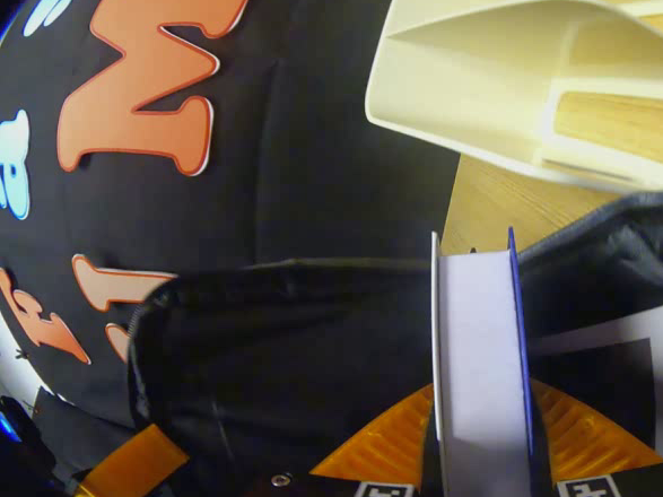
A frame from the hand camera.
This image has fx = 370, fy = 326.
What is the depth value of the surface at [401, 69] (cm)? I'd say 27.0 centimetres.
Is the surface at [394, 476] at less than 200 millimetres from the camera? yep
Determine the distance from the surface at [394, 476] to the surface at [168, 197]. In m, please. About 0.509 metres, straight-line.
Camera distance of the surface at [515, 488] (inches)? Estimated at 3.1 inches.
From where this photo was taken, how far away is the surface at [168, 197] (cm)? It's roughly 49.1 centimetres from the lens.
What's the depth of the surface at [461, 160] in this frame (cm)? I'd say 50.2 centimetres.
